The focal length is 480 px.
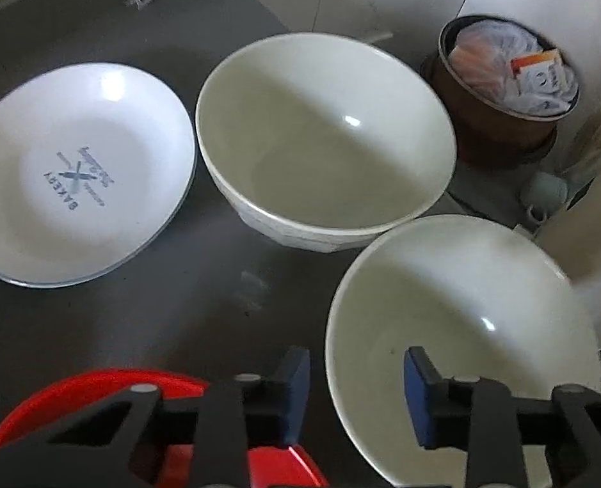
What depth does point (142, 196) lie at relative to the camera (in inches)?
12.04

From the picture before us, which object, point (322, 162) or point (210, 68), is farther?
point (210, 68)

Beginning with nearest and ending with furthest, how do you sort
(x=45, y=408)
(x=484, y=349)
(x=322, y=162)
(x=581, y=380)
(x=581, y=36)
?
1. (x=45, y=408)
2. (x=581, y=380)
3. (x=484, y=349)
4. (x=322, y=162)
5. (x=581, y=36)

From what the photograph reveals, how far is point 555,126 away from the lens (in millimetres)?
684

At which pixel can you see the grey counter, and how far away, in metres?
(235,279), 0.300 metres

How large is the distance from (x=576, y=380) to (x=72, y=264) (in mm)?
305

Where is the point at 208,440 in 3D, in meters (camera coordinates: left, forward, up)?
(0.016, 0.075, -0.033)

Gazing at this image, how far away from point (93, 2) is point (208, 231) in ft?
0.882

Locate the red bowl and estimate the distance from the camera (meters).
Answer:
[61,394], 0.180 meters

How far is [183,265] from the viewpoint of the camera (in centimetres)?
29.9

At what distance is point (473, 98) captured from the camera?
604 millimetres

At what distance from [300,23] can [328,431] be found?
56.3 centimetres

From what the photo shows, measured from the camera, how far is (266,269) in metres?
0.307

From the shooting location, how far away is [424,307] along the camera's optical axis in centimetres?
26.9

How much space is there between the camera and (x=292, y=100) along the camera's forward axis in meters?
0.325

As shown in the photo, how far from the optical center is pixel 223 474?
0.066 metres

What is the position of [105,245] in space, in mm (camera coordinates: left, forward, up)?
(125, 285, -1)

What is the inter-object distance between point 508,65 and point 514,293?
19.82 inches

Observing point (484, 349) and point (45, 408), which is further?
point (484, 349)
